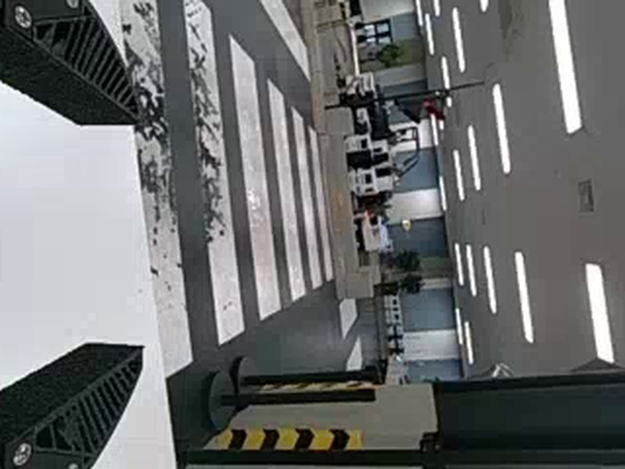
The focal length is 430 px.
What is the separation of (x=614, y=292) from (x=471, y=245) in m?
6.699

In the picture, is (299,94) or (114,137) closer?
(114,137)

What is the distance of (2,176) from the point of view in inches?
16.39

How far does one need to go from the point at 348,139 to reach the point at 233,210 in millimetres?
6443

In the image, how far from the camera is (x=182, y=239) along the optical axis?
2.223m

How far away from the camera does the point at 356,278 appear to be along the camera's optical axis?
265.14 inches

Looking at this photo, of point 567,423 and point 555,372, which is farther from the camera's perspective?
point 555,372

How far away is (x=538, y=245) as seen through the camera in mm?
5207

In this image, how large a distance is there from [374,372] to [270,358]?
965 mm

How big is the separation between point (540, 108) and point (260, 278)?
3.583 metres

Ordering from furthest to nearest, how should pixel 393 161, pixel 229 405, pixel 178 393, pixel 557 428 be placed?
pixel 393 161, pixel 229 405, pixel 178 393, pixel 557 428

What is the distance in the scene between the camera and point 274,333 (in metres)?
3.496

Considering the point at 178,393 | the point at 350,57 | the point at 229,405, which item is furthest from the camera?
the point at 350,57

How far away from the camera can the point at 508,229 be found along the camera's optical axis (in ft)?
21.479

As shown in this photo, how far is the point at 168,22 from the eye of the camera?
92.47 inches

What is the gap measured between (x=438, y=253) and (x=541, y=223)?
8.265 meters

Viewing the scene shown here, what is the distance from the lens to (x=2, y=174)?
0.417 metres

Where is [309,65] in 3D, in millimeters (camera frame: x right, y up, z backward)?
(-54, 2639, -6598)

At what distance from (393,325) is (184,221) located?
40.126 ft

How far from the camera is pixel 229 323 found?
104.98 inches

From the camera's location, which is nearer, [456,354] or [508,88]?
[508,88]

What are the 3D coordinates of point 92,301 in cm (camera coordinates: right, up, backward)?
(-27.5, -8.4, -51.8)

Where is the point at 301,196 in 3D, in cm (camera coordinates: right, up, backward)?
(-13.4, 45.2, -503.9)
